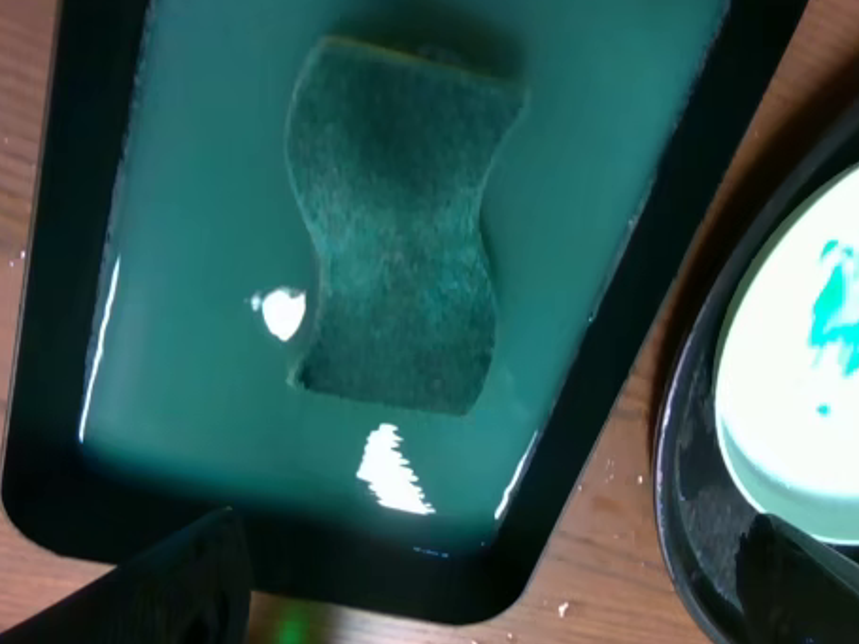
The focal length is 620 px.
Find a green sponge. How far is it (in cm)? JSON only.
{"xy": [401, 119], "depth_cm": 19.1}
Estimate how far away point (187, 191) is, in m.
0.21
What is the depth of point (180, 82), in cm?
19.7
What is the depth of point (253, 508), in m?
0.26
